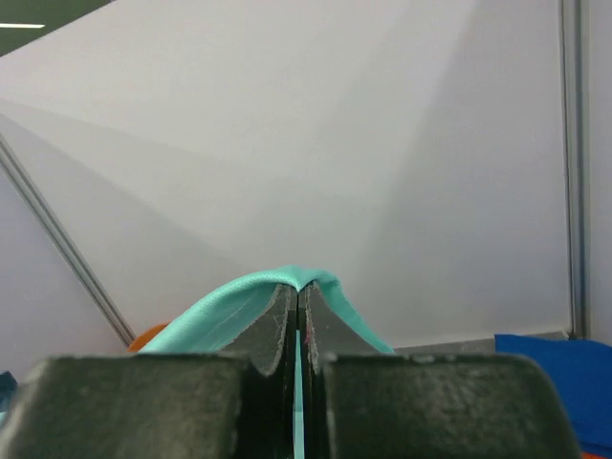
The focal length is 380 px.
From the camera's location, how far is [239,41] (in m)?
0.687

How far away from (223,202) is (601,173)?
722 mm

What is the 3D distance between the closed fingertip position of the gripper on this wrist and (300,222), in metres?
0.705

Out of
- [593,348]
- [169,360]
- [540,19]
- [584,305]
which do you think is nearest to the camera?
[169,360]

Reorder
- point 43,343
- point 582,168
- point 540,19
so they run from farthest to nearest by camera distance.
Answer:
point 43,343, point 582,168, point 540,19

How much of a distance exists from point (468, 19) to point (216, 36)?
1.441 feet

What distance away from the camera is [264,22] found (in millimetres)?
664

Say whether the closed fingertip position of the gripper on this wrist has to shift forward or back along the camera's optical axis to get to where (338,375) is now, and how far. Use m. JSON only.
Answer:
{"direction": "back", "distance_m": 0.114}

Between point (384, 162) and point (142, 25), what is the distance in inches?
21.09

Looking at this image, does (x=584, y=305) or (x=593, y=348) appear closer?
(x=593, y=348)

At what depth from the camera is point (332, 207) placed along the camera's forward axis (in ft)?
2.690

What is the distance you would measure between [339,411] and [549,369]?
2.728 ft

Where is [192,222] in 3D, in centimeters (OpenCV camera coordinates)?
(-27.1, -1.9, 90.9)

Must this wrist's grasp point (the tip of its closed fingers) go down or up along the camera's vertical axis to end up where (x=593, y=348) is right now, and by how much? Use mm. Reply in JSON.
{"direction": "down", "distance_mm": 205}

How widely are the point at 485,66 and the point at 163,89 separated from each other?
1.997 feet

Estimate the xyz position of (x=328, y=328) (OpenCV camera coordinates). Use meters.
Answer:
(0.006, 0.024, 0.091)

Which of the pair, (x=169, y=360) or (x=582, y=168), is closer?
(x=169, y=360)

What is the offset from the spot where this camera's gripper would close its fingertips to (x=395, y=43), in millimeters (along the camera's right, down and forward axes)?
(159, -343, 492)

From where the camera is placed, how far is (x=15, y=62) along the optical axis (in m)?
0.791

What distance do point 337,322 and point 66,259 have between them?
1135mm

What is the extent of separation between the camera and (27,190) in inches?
37.15

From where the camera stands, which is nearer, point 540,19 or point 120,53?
point 540,19

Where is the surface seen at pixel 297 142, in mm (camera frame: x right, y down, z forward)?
(-13, -179, 761)

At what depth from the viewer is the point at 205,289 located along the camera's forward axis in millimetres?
1013

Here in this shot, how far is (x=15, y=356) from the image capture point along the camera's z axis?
85.5cm

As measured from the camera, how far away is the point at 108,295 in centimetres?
109.3

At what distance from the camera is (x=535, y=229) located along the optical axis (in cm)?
75.7
